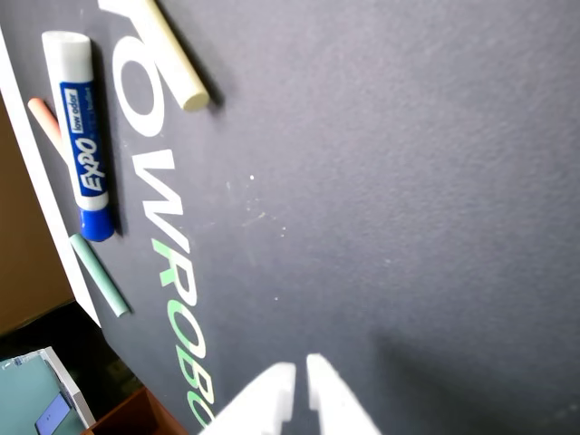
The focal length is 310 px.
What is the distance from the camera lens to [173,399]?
10.31 inches

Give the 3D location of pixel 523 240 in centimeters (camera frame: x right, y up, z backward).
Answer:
(4.5, -0.4, -6.1)

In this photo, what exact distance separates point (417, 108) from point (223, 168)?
0.226 feet

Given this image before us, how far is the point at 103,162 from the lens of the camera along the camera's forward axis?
177mm

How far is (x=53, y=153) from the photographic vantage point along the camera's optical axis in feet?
0.79

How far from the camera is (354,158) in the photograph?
77 mm

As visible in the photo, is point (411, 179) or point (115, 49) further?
point (115, 49)

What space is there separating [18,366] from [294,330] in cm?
209.3

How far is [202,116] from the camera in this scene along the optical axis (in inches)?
4.33

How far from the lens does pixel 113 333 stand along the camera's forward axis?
318mm

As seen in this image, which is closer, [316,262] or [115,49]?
[316,262]

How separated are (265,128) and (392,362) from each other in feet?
0.26

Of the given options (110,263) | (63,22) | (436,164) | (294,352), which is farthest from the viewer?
(110,263)

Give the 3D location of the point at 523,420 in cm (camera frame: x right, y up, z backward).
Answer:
(5.5, -4.7, -7.2)

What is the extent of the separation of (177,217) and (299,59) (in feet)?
0.32

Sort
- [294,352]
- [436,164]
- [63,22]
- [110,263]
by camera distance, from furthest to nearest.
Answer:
[110,263]
[63,22]
[294,352]
[436,164]

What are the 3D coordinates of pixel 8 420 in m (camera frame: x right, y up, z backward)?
(-1.365, -0.967, -1.474)

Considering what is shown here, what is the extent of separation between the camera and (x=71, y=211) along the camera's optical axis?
0.871 feet

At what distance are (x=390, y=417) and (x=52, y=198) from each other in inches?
12.93

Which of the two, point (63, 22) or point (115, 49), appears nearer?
point (115, 49)

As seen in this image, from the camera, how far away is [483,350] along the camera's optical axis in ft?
0.24

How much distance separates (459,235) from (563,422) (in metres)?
0.05

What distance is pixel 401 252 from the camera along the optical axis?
7.8cm
